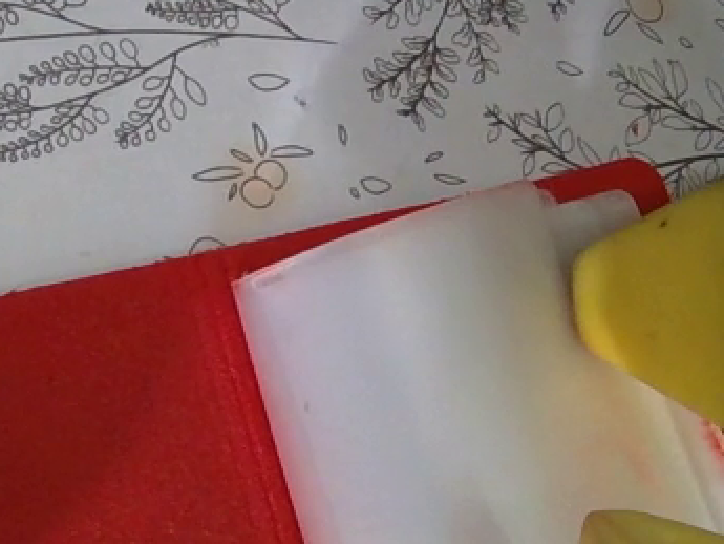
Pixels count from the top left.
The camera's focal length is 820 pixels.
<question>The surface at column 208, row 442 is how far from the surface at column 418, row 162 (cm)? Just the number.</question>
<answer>6</answer>
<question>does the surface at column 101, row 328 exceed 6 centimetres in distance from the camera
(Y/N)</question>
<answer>Y</answer>
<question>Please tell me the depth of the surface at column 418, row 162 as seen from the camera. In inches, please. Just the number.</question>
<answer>5</answer>
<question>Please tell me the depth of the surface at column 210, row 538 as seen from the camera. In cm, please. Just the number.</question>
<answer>11</answer>
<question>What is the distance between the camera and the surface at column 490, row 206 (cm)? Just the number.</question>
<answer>12</answer>
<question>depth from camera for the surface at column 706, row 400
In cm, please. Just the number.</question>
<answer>11</answer>
